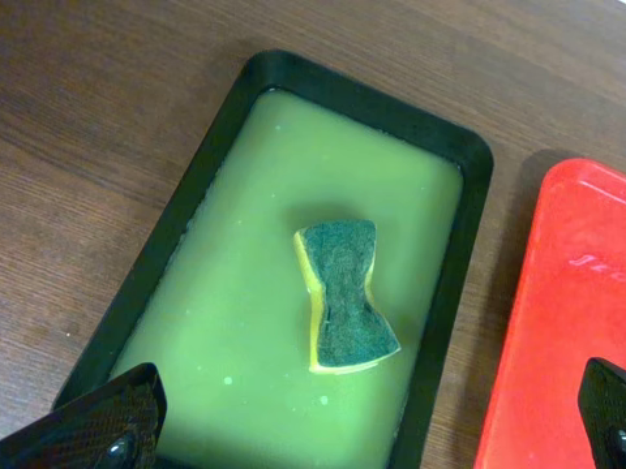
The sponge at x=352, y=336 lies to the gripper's left.
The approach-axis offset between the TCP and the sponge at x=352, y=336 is 0.135 meters.
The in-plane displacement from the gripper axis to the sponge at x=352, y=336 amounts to 0.013 meters left and 0.098 meters down.
